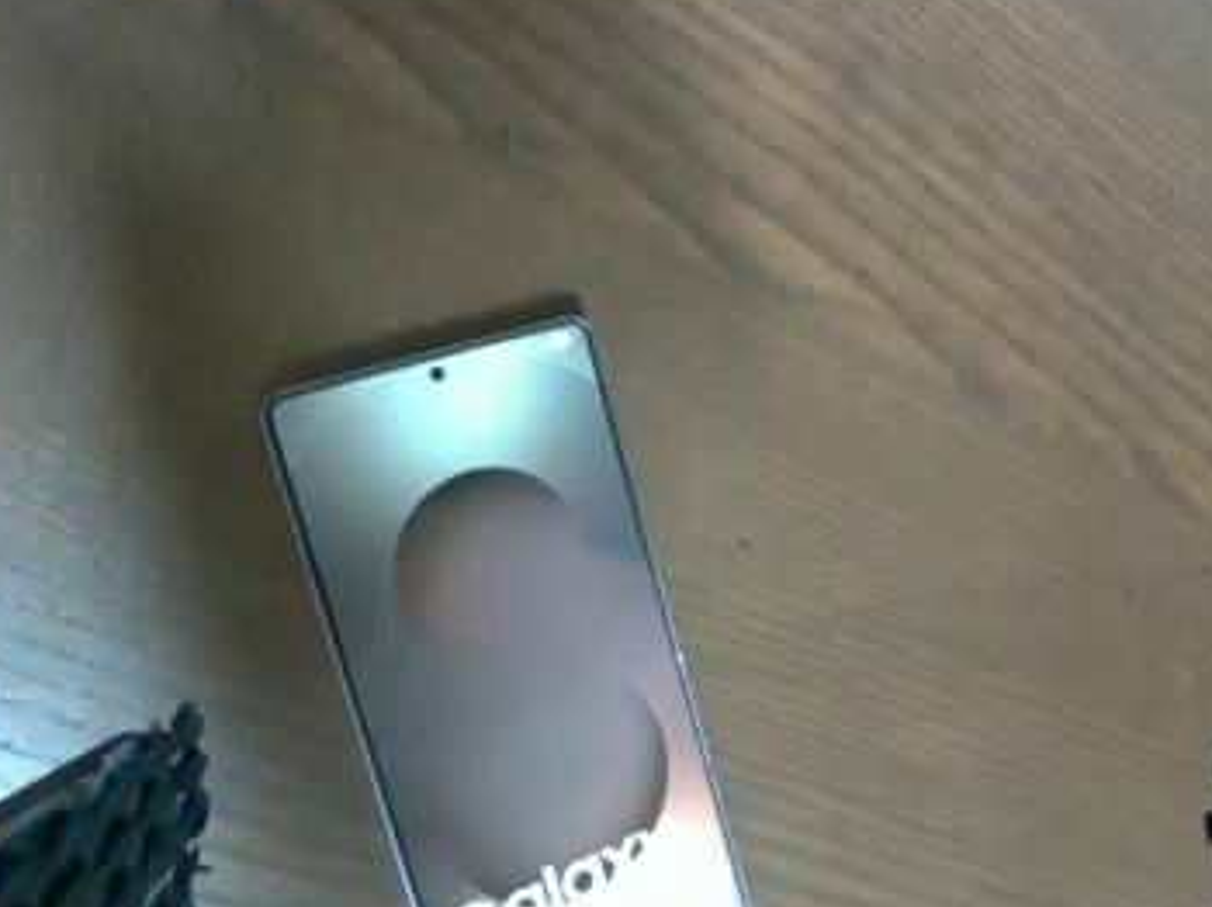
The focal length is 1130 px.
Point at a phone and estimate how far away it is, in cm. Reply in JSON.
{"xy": [448, 458], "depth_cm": 25.6}
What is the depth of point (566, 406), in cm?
26.9
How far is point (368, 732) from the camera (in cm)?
24.7
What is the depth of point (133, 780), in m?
0.089
